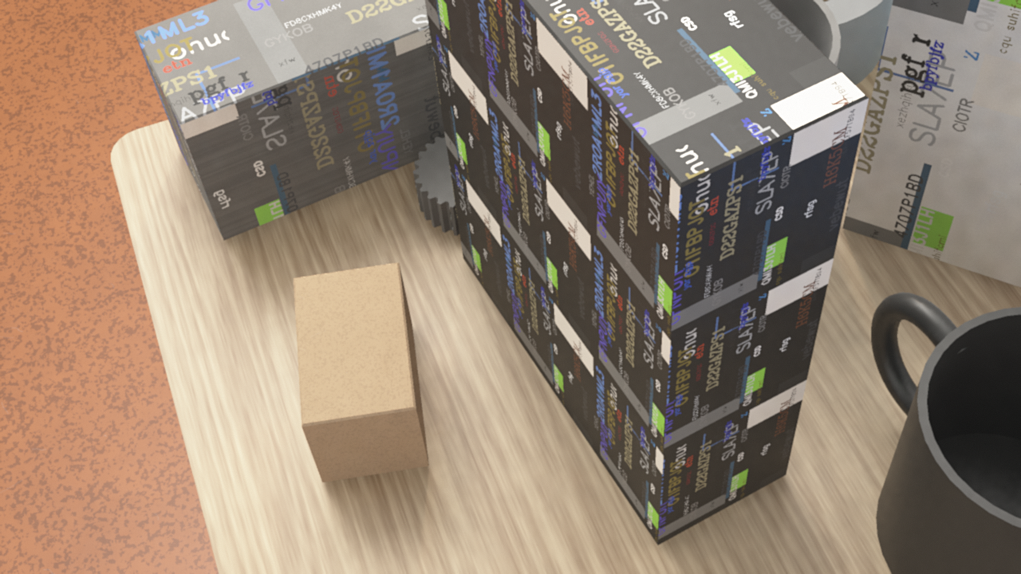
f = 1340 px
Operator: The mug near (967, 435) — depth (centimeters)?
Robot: 52.2 centimetres.
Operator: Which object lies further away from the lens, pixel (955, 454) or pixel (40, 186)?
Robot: Pixel (40, 186).
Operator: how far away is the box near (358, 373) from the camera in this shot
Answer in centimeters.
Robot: 50.7 centimetres.
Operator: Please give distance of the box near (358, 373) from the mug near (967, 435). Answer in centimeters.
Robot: 23.6 centimetres.
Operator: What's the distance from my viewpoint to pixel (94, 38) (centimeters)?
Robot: 172.0 centimetres.
